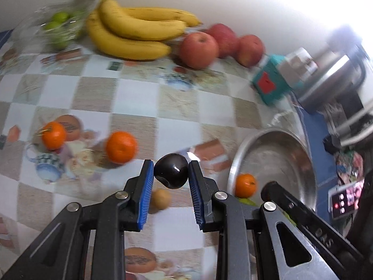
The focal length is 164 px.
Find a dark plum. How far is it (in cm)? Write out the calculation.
Position in the image: (171, 170)
Edge pixels: (171, 153), (171, 189)
Span in pixels = 189 - 153 = 36 px
Actual span ≈ 2.9 cm
Distance = focal length · actual span / span in pixels = 164 · 2.9 / 36 = 13.2 cm
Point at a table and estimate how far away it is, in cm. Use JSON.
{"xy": [134, 99], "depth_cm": 24.2}
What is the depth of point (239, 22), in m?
0.335
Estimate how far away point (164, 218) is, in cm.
18.1
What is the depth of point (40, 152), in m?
0.176
